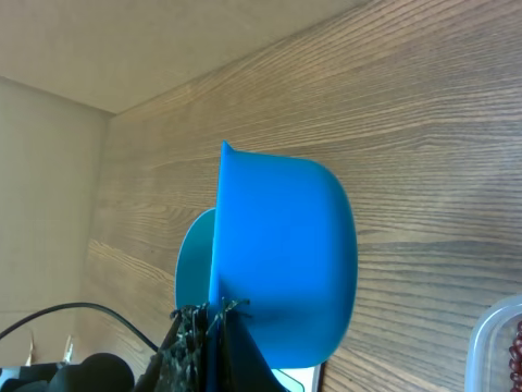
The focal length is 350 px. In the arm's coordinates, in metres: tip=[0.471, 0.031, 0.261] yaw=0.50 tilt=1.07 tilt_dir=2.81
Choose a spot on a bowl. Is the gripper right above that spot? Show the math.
Bowl: pixel (194, 259)
Where the gripper would land: (502, 308)
Offset right in the picture ≈ -0.286 m
Offset up in the picture ≈ 0.052 m
Picture right, in the arm's axes = (cos(yaw), sin(yaw)) = (cos(0.50), sin(0.50)) = (0.878, 0.479)
Picture up, in the arm's axes = (-sin(yaw), cos(yaw)) = (-0.479, 0.878)
Move = offset right × picture right + offset up × picture up = -0.286 × (0.878, 0.479) + 0.052 × (-0.479, 0.878) = (-0.276, -0.091) m
Target = tip + move = (0.471, 0.031) + (-0.276, -0.091) = (0.195, -0.060) m
Length of the move = √((-0.276)² + (-0.091)²) = 0.291 m
Lined up (within 0.02 m)? 0.291 ≥ 0.02, so no
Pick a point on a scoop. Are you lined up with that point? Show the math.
Scoop: pixel (291, 256)
Where the gripper would land: (502, 308)
Offset right in the picture ≈ 0.015 m (as if seen from straight overhead; perspective puts the point's pixel left of the landing spot)
Offset up in the picture ≈ 0.018 m
Picture right, in the arm's axes = (cos(yaw), sin(yaw)) = (cos(0.50), sin(0.50)) = (0.878, 0.479)
Picture up, in the arm's axes = (-sin(yaw), cos(yaw)) = (-0.479, 0.878)
Move = offset right × picture right + offset up × picture up = 0.015 × (0.878, 0.479) + 0.018 × (-0.479, 0.878) = (0.005, 0.023) m
Target = tip + move = (0.471, 0.031) + (0.005, 0.023) = (0.476, 0.054) m
Length of the move = √(0.005² + 0.023²) = 0.024 m
Lined up (within 0.02 m)? 0.024 ≥ 0.02, so no
